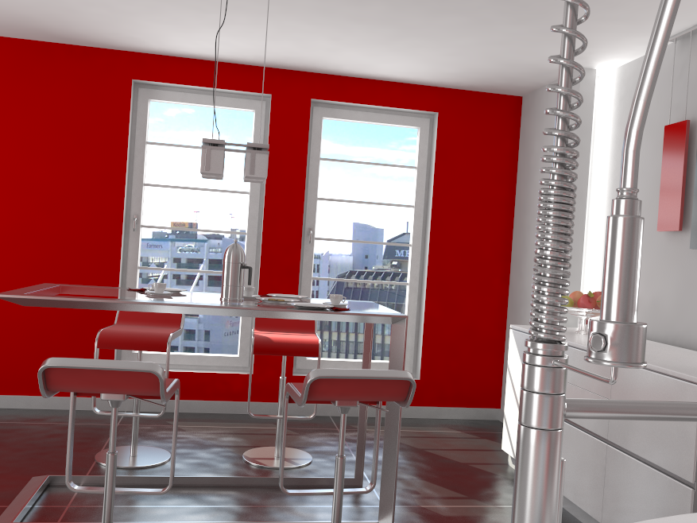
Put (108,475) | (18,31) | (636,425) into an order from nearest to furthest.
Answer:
(108,475) → (636,425) → (18,31)

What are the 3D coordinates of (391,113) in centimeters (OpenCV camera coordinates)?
(34, -117, 557)

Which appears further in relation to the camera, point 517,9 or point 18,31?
point 18,31

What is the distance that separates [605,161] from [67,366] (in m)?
3.71

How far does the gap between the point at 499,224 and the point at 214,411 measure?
2.63 m

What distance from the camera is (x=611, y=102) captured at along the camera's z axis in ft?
15.3

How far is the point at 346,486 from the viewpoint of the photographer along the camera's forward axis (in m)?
3.80

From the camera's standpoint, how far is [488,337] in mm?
5620

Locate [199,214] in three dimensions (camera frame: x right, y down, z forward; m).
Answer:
(-1.12, -0.36, 5.34)

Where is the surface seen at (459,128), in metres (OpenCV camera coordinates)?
(0.88, -1.05, 5.54)

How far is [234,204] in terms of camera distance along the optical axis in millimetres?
5378

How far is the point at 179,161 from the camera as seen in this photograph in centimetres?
530

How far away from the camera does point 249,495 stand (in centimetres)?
357

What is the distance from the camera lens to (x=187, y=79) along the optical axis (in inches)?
204

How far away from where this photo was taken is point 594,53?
4.37m

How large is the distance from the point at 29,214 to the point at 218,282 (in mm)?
1406

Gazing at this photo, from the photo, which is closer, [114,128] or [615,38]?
[615,38]

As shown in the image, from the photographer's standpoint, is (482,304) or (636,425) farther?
(482,304)

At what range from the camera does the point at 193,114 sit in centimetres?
531

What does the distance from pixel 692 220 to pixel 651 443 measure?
4.49 feet

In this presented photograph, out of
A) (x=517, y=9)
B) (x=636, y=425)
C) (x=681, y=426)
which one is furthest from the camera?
(x=517, y=9)

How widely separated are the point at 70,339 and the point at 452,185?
10.1ft

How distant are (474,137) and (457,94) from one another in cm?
37
